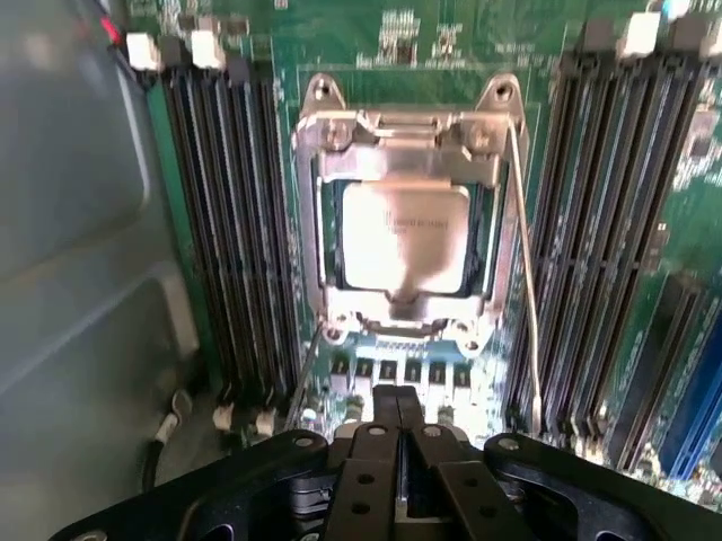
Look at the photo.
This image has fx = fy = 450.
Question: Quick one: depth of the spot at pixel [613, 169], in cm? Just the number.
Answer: 13.8

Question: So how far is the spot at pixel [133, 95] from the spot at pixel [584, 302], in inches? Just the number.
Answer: 6.8

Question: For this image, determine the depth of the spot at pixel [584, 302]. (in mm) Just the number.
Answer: 160

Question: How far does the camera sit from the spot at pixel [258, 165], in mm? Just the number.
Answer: 157

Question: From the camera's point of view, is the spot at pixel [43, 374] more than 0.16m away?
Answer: No.

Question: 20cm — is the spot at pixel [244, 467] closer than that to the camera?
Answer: Yes.

